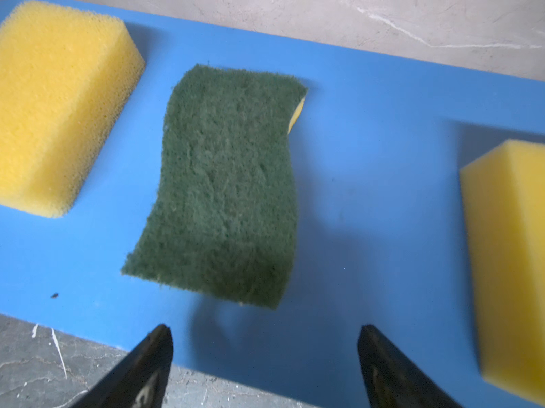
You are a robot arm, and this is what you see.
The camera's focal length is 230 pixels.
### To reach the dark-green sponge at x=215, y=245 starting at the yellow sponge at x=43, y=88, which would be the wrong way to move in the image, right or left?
left

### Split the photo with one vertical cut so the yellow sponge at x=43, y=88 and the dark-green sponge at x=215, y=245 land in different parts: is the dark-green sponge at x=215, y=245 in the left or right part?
right

